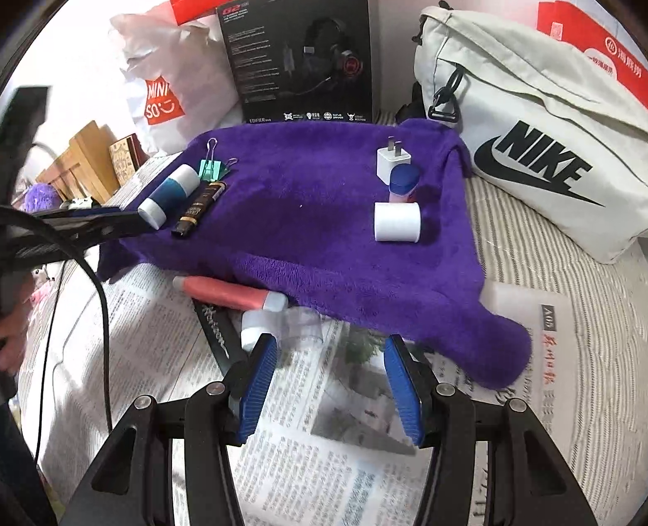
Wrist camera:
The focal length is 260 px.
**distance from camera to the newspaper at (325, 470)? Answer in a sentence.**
The depth is 0.103 meters.

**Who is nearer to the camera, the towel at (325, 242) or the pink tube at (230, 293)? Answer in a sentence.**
It's the pink tube.

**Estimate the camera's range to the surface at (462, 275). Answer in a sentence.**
It's roughly 0.125 meters from the lens.

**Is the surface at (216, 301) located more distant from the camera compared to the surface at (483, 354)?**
Yes.

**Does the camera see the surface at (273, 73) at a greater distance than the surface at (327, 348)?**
Yes.

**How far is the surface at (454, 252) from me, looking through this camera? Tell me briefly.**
Close to 0.143 meters.

